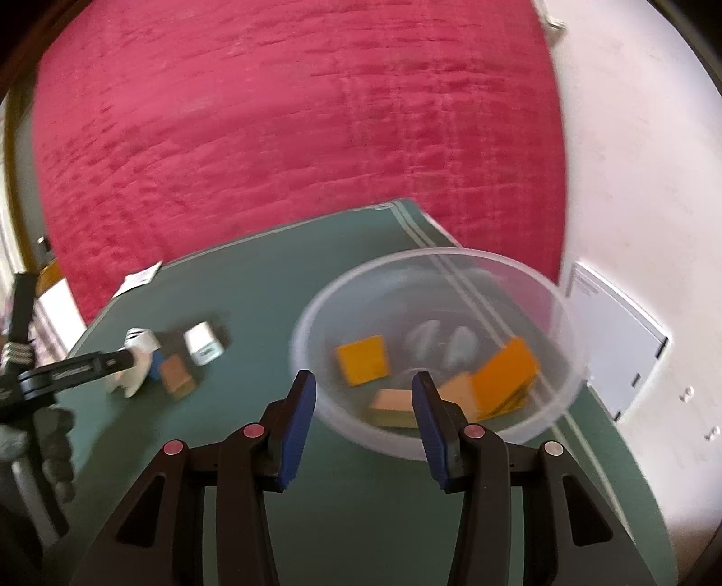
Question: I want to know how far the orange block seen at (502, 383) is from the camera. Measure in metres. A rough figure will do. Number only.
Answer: 0.15

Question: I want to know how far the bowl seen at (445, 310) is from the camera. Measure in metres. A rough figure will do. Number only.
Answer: 0.26

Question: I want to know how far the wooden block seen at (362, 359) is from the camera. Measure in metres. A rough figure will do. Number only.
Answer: 0.19

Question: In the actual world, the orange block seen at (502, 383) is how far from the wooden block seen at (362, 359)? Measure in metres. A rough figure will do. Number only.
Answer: 0.10

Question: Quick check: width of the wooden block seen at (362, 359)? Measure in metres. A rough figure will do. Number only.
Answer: 0.03

